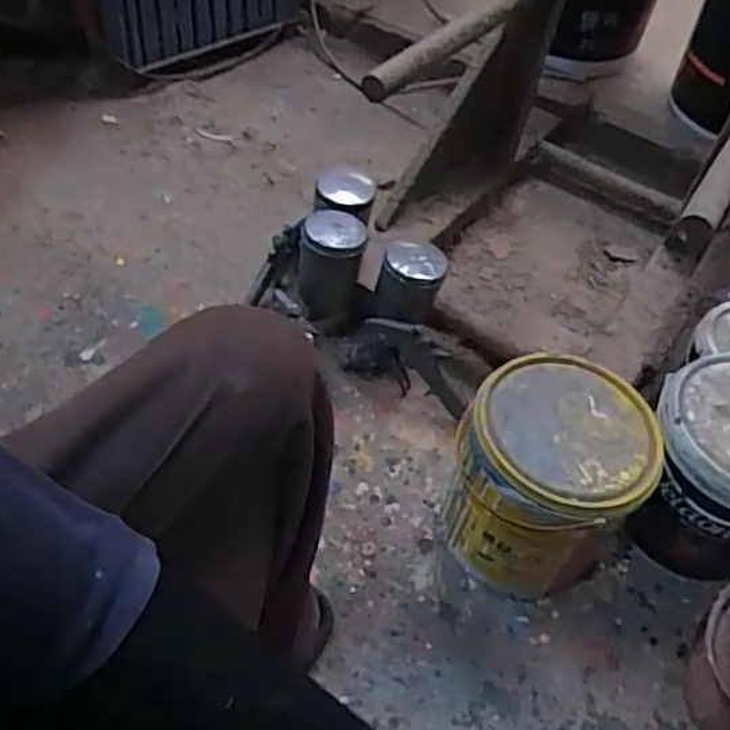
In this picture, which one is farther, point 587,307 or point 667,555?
point 587,307

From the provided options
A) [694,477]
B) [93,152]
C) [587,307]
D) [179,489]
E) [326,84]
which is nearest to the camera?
[179,489]

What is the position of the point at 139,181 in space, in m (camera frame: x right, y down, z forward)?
(-0.362, -0.295, 1.209)

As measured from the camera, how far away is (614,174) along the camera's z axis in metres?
1.30

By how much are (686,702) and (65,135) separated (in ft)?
3.93

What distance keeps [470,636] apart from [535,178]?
81.4 centimetres

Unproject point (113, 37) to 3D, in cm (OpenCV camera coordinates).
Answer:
(-44.9, -58.6, 134.1)

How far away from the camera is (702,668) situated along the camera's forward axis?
764 millimetres

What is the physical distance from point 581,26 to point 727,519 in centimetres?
106.9

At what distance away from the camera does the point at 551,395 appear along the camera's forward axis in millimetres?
748

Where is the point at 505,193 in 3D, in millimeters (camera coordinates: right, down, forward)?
(235, -287, 1257)

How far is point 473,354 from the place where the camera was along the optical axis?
1053 millimetres

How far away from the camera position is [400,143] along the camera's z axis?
133.1cm

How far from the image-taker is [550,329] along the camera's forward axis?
1.07m

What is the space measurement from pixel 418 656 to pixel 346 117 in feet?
3.13

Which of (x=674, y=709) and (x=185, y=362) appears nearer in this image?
(x=185, y=362)

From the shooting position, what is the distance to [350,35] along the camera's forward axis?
1574 mm

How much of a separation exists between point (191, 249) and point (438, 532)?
550mm

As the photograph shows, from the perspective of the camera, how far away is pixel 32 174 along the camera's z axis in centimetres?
119.5

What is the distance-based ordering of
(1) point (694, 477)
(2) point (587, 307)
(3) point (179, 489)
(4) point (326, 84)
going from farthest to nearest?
(4) point (326, 84) → (2) point (587, 307) → (1) point (694, 477) → (3) point (179, 489)

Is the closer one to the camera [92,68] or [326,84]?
[92,68]

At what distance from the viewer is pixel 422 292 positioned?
954 millimetres

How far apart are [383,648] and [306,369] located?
0.45 metres
